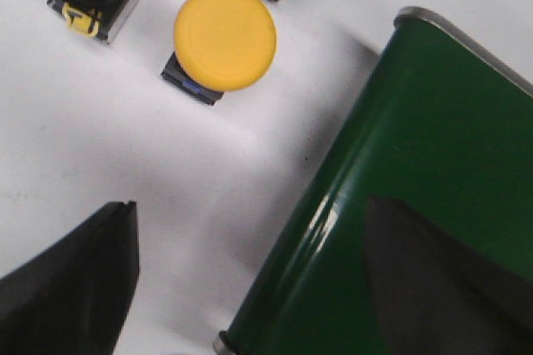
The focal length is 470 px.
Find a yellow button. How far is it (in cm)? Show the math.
Position in the image: (224, 27)
Opposite edges: (174, 38), (276, 38)
Apparent span = 276 - 174 = 102 px
Real span ≈ 3.7 cm
Depth = focal length · real span / apparent span = 470 · 3.7 / 102 = 17.0 cm
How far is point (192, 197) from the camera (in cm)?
24.1
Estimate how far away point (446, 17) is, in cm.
27.5
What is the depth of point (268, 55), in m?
0.174
